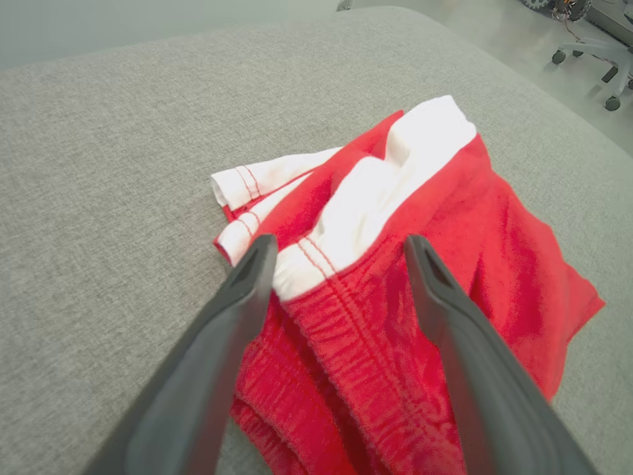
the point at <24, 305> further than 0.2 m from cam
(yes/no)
no
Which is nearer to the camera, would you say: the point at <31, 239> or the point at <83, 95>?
Closer: the point at <31, 239>
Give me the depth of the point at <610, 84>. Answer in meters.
Estimated at 1.426 m.
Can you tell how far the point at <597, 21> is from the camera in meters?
1.682 m or so.
